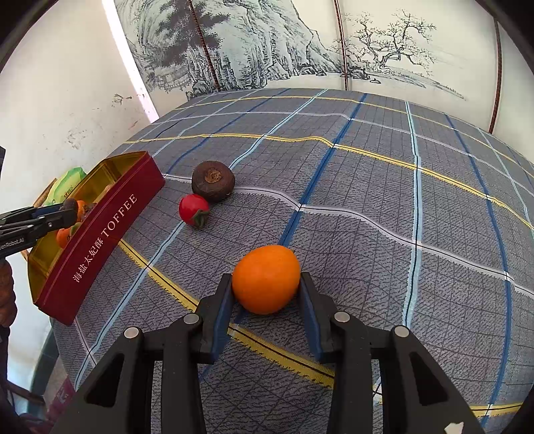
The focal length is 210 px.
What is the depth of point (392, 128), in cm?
24.4
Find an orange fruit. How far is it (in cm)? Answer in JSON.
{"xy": [266, 279], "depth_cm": 10.0}
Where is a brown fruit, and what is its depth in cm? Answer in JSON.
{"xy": [212, 180], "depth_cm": 18.3}
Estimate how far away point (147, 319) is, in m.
0.127
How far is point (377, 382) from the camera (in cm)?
7.7
